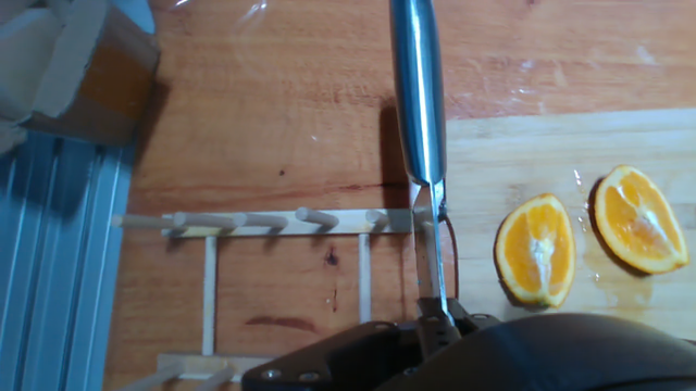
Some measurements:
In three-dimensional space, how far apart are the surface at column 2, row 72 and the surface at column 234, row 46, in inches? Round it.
7

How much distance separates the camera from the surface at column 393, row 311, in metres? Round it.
0.40

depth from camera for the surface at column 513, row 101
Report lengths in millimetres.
407

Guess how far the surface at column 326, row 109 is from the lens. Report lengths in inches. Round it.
17

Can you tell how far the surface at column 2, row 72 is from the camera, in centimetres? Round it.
34

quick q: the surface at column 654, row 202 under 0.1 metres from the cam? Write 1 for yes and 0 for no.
0

